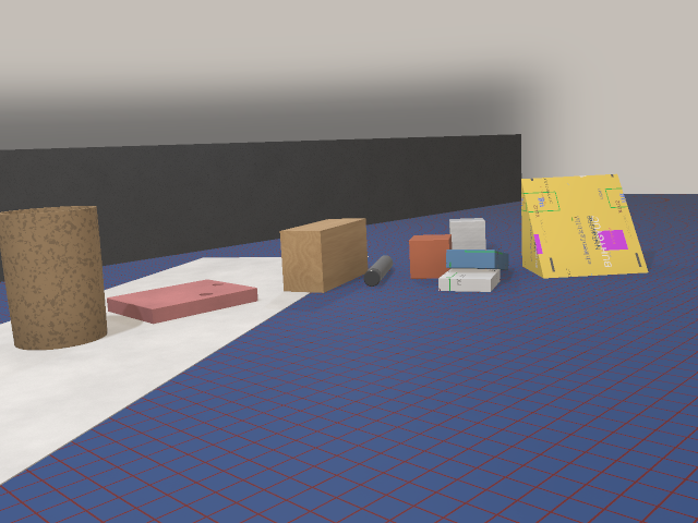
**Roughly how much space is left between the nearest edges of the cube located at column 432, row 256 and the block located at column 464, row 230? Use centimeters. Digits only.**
16.0

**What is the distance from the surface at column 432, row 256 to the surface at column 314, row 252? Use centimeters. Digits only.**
13.7

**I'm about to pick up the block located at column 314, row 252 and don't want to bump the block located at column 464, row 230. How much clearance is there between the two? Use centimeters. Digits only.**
18.2

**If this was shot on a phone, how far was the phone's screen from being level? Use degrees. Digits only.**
81

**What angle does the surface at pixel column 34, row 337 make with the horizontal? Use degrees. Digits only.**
88

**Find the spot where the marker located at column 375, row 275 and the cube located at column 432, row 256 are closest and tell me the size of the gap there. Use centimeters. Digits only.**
2.7

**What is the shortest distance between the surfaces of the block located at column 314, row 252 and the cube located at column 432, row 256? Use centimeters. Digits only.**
5.5

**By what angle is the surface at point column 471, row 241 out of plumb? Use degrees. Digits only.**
0

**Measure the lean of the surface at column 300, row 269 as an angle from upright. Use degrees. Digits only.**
0

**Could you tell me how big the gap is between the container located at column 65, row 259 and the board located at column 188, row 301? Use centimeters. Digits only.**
3.7

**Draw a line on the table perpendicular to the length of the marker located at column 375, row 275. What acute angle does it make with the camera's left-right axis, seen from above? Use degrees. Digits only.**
11

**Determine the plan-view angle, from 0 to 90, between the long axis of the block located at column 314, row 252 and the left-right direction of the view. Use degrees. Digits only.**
67

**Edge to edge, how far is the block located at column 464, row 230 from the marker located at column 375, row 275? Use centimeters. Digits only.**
13.4

